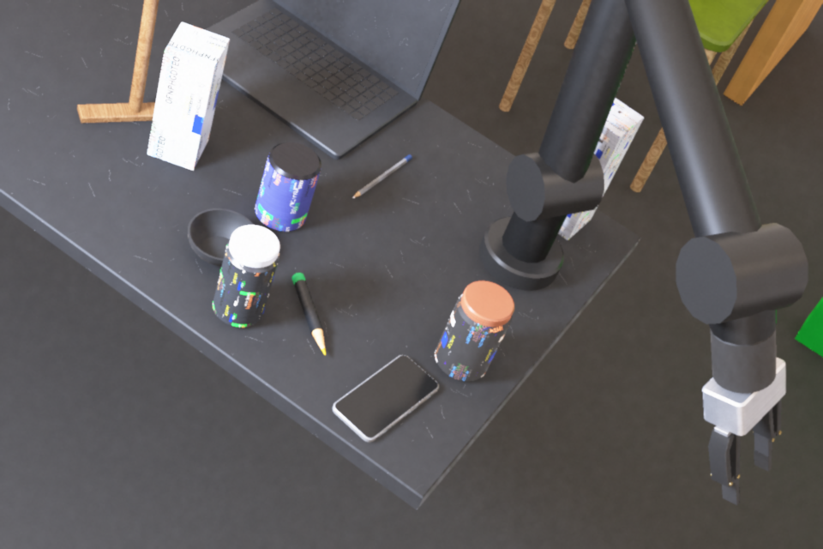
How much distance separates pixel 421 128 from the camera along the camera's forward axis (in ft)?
6.82

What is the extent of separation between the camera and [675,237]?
306.5cm

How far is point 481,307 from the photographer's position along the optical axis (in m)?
1.66

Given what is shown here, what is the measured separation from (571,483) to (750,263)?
4.014 ft

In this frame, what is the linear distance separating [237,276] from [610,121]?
595mm

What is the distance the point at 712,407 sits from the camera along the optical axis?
4.814 ft

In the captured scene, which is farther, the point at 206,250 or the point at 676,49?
the point at 206,250

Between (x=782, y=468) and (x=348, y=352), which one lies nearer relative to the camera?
(x=348, y=352)

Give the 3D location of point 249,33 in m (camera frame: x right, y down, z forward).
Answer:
(-0.262, -0.390, 2.103)

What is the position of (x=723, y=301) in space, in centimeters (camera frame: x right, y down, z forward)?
(32.3, 2.8, 134.4)

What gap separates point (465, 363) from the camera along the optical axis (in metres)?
1.71

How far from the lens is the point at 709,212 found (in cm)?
139.0

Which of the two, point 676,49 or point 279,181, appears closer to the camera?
point 676,49

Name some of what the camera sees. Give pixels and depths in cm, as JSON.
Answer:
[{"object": "laptop", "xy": [335, 63], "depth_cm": 211.0}]

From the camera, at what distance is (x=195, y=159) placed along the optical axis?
1.87 metres

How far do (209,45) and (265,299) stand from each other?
0.36 m

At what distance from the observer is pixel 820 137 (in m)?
3.51

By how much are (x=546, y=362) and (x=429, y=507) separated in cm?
47.0
